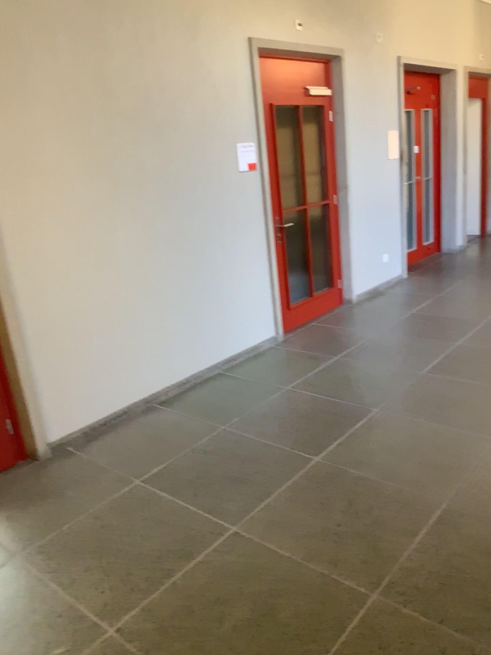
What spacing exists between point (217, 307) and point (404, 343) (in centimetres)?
155

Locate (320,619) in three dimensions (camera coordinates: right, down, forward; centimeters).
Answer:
(26, 104, 189)

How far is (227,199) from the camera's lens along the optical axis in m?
4.23

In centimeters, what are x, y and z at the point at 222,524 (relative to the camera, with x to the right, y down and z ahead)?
(-10, 92, 245)

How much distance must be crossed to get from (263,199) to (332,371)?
157 cm

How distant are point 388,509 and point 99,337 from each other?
6.63 feet

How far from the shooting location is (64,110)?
3096 mm

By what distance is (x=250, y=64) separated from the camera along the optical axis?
425 cm

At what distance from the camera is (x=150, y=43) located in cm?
350

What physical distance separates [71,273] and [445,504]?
2.38 metres

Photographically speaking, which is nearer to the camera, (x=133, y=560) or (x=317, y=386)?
(x=133, y=560)

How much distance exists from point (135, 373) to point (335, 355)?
1.59m

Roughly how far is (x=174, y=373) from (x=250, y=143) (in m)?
1.94

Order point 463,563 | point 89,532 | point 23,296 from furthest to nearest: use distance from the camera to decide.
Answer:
point 23,296 → point 89,532 → point 463,563

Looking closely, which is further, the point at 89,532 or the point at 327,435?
the point at 327,435

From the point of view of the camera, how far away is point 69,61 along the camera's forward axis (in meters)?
3.09

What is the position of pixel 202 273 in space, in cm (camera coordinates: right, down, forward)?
(-32, -35, 409)

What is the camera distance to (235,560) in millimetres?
2225

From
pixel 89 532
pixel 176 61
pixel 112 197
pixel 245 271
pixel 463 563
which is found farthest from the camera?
pixel 245 271

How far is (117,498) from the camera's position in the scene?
271 centimetres

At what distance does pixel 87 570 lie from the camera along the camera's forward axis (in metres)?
2.25

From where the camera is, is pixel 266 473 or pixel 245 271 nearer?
pixel 266 473

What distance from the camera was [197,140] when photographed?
3.91 metres
